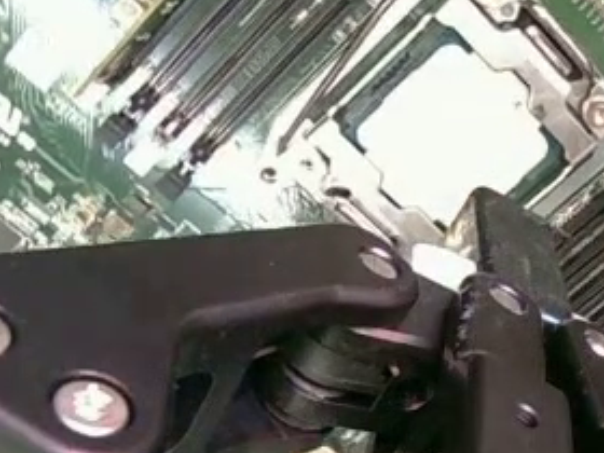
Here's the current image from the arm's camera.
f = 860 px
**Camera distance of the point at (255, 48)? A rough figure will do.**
24 cm

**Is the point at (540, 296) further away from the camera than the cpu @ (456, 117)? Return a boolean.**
false

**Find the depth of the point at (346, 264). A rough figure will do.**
11 cm

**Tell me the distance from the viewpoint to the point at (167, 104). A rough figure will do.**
25 cm

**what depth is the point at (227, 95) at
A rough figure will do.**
25 cm

